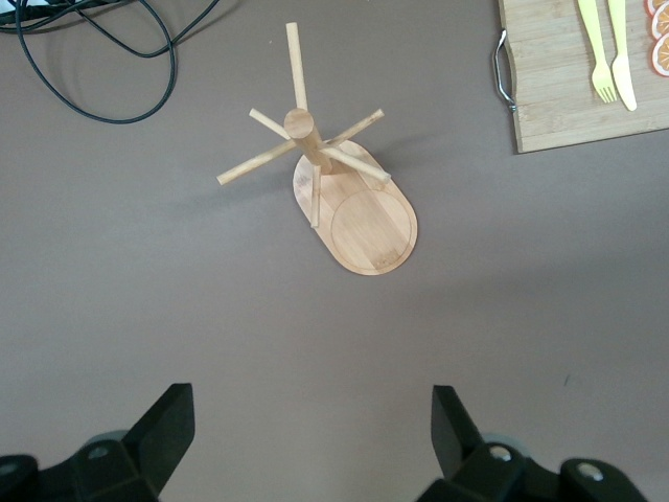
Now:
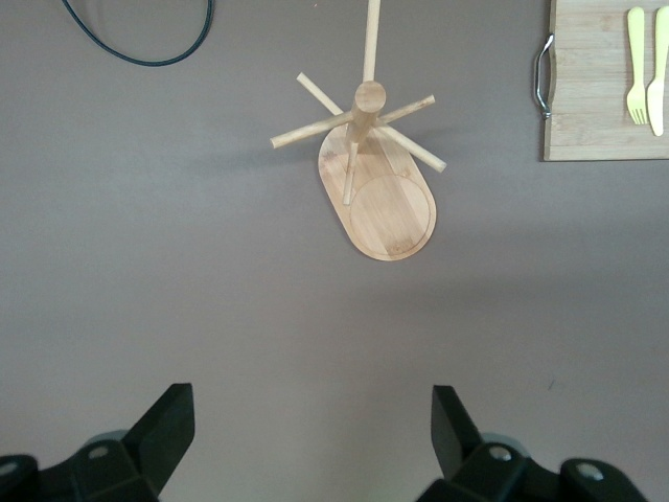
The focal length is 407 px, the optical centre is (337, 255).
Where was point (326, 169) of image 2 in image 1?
[302, 194]
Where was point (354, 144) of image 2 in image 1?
[316, 168]
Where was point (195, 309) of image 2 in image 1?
[197, 346]
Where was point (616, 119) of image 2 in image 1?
[585, 101]
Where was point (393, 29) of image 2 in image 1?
[348, 51]
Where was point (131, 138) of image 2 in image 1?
[117, 192]
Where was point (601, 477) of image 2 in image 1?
on the gripper
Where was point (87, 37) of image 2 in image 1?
[68, 106]
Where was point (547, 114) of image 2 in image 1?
[513, 107]
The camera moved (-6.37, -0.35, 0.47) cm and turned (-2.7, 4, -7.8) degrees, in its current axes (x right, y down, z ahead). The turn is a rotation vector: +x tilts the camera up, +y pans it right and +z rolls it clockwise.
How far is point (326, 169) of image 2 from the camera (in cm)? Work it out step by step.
Match in image 1: (302, 194)
Lens distortion: small
Corrected for the turn = (302, 194) rotated by (2.7, -4, 7.8) degrees = (283, 168)
Disparity in x = 283 - 326 = -43 px
Pixels from centre = 283 - 337 = -54 px
Depth = (focal length * move right - pixels from centre * move ahead) / disparity = (407 * (-6.37) - (-54) * 0.47) / (-43) = (-2592.59 - (-25.38)) / (-43) = -2567.21 / (-43) = 59.7 cm
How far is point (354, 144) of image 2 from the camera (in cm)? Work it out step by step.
Match in image 1: (316, 168)
Lens distortion: small
Corrected for the turn = (316, 168) rotated by (2.7, -4, 7.8) degrees = (301, 143)
Disparity in x = 301 - 354 = -53 px
Pixels from centre = 301 - 337 = -36 px
Depth = (focal length * move right - pixels from centre * move ahead) / disparity = (407 * (-6.37) - (-36) * 0.47) / (-53) = (-2592.59 - (-16.92)) / (-53) = -2575.67 / (-53) = 48.6 cm
